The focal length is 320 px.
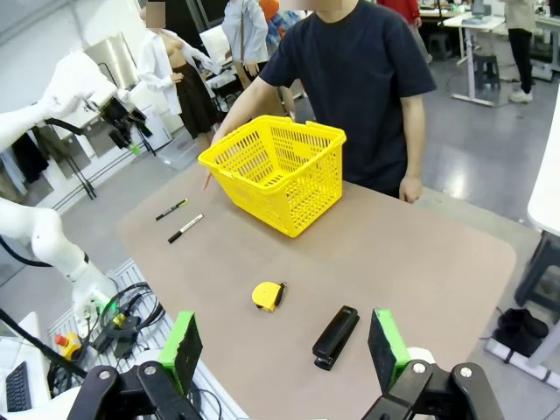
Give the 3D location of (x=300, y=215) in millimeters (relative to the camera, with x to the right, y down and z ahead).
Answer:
(48, -2, 746)

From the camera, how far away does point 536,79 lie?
2871 millimetres

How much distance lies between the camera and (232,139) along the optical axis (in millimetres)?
903

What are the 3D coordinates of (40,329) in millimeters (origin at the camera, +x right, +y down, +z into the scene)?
(-977, 460, 970)

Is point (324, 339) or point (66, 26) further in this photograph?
point (66, 26)

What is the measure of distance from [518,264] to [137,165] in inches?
169.06

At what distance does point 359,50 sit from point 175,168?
3117 millimetres

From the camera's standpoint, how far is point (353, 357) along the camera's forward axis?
51.3 cm

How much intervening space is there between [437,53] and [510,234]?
3.684 m

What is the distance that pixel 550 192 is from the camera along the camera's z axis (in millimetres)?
621

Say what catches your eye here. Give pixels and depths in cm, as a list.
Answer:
- counter (393,262): 63.7 cm

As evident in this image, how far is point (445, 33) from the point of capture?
3764 millimetres

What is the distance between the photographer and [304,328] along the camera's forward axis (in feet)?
1.928

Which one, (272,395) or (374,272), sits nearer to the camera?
(272,395)

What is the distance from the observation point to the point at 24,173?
320.3 centimetres

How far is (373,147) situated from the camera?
0.913 meters

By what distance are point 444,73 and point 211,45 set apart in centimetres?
305.2
